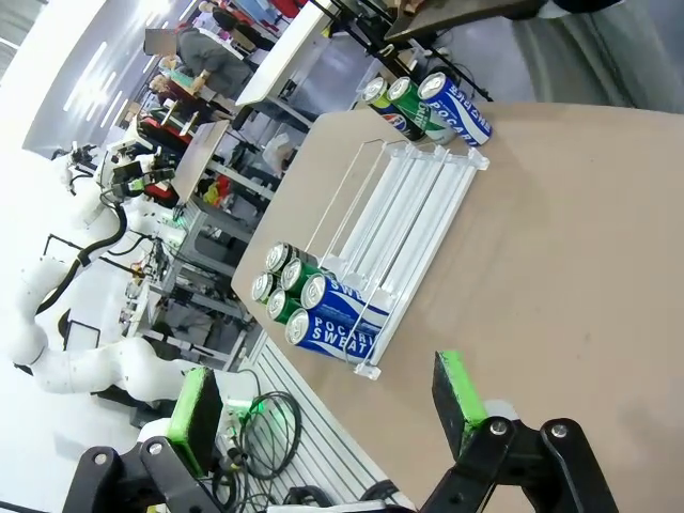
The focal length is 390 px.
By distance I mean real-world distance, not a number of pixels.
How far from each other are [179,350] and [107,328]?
583 millimetres

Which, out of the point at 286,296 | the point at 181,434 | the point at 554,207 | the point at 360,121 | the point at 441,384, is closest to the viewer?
the point at 181,434

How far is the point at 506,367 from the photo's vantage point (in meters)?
0.42

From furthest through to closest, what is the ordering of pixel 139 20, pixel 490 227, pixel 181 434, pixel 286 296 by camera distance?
pixel 139 20 → pixel 286 296 → pixel 490 227 → pixel 181 434

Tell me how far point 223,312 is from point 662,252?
115.78 inches

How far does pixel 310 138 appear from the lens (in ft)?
3.64

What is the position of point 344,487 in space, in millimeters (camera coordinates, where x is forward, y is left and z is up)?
(708, -3, -450)

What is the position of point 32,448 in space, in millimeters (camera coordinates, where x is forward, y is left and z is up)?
(1855, 2169, -1261)

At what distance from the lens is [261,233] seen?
1.11 metres

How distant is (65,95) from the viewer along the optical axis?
3564 mm

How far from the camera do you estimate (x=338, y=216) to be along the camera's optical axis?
82.6 cm

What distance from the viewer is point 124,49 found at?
13.050ft

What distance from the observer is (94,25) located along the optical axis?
3.37 m

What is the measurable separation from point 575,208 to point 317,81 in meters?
4.14

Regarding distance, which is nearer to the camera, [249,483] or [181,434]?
[181,434]

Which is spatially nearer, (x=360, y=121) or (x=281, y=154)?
(x=360, y=121)

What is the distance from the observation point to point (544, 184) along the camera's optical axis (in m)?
0.47

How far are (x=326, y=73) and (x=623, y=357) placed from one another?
4.29 m

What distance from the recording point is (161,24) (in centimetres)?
418.2

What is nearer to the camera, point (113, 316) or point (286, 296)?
point (286, 296)

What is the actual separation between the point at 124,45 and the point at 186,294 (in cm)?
375.4

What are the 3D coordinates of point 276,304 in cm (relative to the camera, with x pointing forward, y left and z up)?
(58.8, 10.3, -5.6)

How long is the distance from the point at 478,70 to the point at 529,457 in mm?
2449
